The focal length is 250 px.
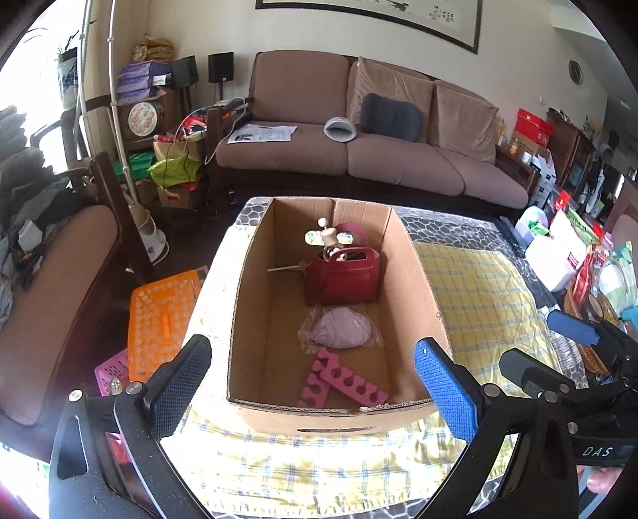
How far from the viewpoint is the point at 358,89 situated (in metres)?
1.204

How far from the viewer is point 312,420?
163 mm

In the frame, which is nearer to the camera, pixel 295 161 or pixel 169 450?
pixel 169 450

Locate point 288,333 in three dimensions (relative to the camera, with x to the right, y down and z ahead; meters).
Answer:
(-0.037, 0.102, 0.345)

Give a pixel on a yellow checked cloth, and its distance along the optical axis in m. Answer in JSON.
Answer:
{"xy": [479, 288], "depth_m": 0.459}

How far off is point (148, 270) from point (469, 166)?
5.762 feet

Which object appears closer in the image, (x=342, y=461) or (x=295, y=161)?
(x=342, y=461)

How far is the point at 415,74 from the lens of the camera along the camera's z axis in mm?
1194

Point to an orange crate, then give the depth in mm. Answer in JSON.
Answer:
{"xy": [164, 323], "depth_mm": 567}

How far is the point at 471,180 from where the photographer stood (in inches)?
42.51

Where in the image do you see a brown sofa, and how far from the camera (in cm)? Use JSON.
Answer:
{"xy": [359, 152], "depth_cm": 105.2}

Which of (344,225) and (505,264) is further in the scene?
(505,264)

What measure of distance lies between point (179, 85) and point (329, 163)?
3.928 feet

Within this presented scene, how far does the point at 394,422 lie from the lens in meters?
0.191

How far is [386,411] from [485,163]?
1855 millimetres

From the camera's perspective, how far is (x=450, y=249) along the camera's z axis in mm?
546

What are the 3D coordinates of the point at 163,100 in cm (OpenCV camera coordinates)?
(-95.1, -103.6, 107.2)

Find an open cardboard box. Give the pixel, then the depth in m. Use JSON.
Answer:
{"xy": [255, 288], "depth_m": 0.278}

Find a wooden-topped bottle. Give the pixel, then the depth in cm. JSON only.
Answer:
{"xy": [329, 238], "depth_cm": 33.6}

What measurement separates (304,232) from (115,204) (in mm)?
671

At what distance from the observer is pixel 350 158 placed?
1.041m

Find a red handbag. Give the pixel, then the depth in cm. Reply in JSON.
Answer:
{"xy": [343, 278], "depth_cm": 35.5}

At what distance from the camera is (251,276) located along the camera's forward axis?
25.7cm
